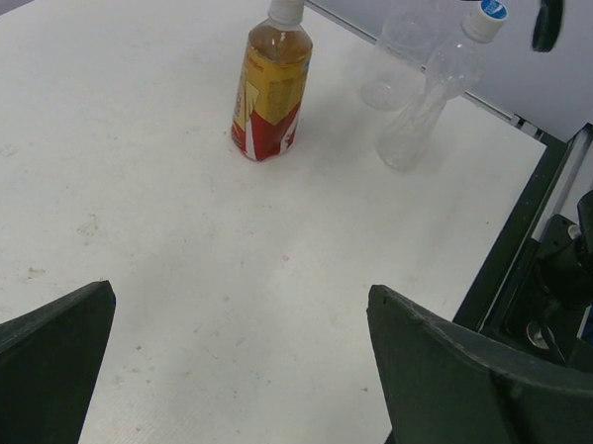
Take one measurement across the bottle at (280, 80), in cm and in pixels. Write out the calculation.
Physical size: about 6.4 cm
Opposite edges: (242, 73), (304, 85)
Size in the image = sqrt((304 - 242)^2 + (85 - 73)^2) = 63 px
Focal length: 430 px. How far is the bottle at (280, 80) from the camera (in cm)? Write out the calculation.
Distance = focal length * physical size / size in the image = 430 * 6.4 / 63 = 43.7 cm
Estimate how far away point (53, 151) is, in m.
0.48
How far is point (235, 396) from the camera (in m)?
0.38
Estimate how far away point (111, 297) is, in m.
0.15
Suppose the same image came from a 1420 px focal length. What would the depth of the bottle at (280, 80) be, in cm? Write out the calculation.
Distance = focal length * physical size / size in the image = 1420 * 6.4 / 63 = 144.3 cm
